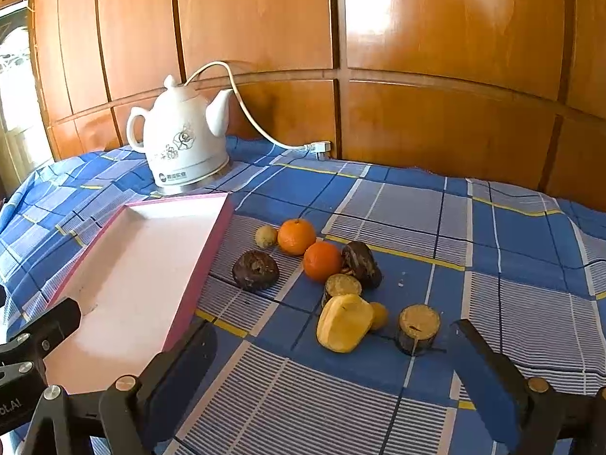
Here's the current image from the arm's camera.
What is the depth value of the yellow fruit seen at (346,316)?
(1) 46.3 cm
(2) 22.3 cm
2
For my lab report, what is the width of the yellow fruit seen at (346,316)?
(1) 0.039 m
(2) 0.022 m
1
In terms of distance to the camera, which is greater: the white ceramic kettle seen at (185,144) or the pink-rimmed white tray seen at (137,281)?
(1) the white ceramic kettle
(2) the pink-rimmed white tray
1
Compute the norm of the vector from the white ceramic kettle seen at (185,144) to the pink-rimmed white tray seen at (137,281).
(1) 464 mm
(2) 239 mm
2
